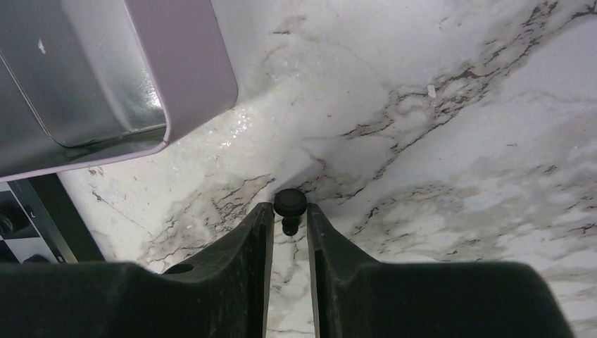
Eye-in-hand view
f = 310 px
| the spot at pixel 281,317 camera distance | 19 centimetres. |
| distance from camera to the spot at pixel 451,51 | 11 centimetres. |
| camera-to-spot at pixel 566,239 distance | 13 centimetres. |
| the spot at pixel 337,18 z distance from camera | 11 centimetres. |
